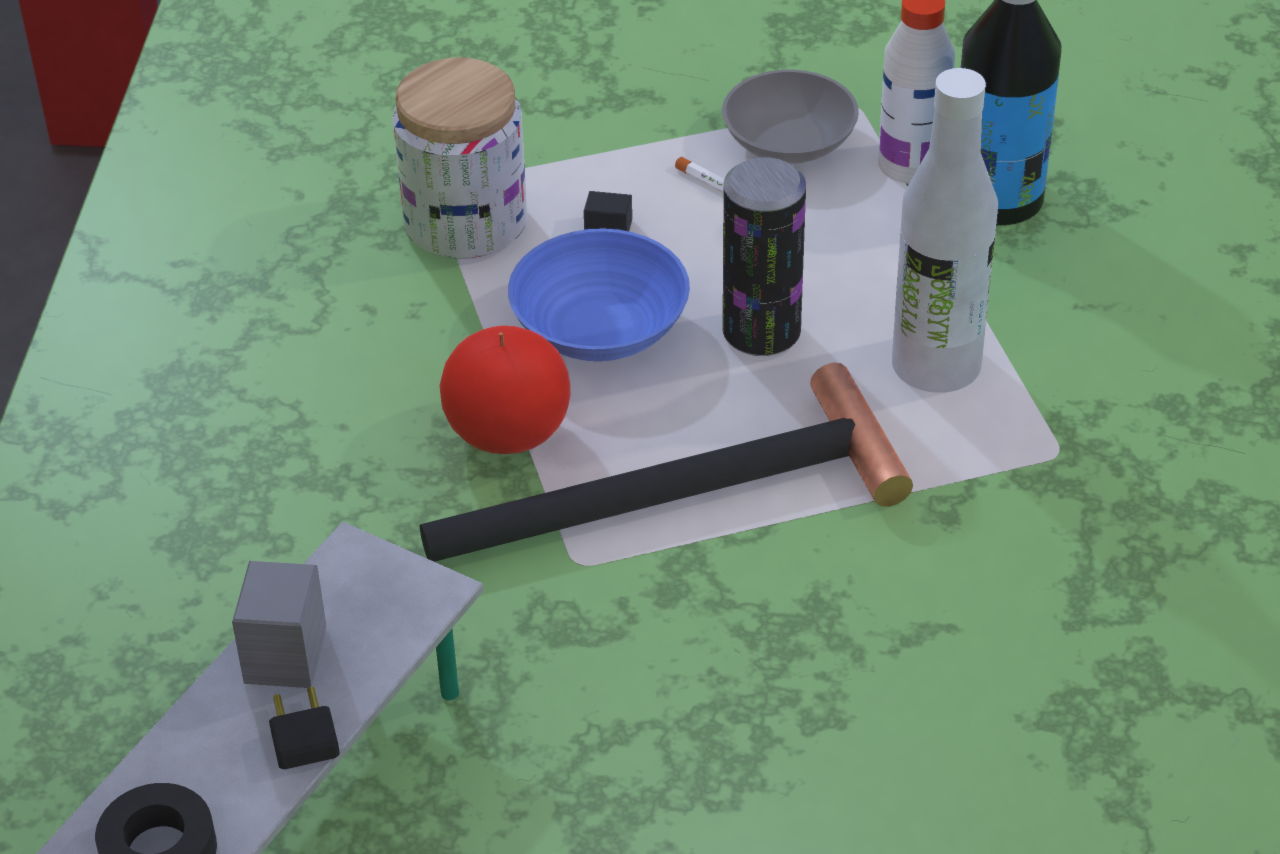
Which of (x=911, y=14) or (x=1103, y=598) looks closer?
(x=1103, y=598)

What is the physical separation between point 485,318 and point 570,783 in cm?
40.4

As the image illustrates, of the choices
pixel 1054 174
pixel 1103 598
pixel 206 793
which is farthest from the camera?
pixel 1054 174

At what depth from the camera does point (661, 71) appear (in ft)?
6.485

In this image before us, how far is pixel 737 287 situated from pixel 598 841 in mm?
415

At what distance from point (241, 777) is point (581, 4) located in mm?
838

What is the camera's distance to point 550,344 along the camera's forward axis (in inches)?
65.55

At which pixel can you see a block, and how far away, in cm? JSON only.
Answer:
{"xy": [608, 211], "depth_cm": 182.1}

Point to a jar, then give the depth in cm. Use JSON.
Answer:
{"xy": [460, 158], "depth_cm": 175.4}

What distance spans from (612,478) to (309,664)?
0.273 m

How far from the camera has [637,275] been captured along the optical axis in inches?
70.27

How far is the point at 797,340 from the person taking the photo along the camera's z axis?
68.94 inches

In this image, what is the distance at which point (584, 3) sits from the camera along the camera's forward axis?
6.698 ft

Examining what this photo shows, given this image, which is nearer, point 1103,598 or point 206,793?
point 206,793

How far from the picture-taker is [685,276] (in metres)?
1.749

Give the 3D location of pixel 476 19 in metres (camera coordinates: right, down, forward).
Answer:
(-0.127, -0.318, 2.029)

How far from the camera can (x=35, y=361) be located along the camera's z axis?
1.756 metres

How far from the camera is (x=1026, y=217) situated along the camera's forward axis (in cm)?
184.2

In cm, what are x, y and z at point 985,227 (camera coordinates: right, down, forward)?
(21.6, -12.5, 163.0)
